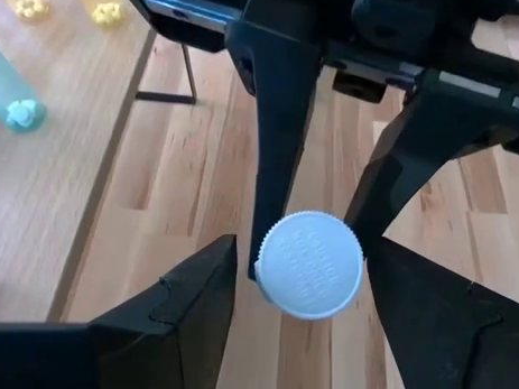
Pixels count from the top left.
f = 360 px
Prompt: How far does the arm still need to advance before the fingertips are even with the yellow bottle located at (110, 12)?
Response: 177 mm.

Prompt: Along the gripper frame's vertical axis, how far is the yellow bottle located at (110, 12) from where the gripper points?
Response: Up: 85 mm.

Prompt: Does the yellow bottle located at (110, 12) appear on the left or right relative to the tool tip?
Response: Left.

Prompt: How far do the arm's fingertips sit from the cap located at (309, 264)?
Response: 21 mm.

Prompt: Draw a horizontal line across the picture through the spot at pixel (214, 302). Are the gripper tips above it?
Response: Yes.

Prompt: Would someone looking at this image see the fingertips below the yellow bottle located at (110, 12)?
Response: Yes.

